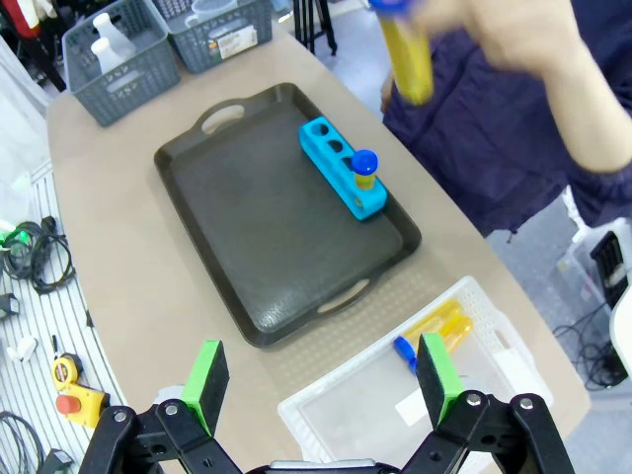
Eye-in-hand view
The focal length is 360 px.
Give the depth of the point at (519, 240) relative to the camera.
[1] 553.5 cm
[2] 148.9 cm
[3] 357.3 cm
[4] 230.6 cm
2
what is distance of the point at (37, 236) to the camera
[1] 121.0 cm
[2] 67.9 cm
2
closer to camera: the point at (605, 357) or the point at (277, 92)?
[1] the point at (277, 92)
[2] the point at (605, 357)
1
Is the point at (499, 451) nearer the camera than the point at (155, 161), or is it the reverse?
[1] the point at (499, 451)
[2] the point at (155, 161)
1
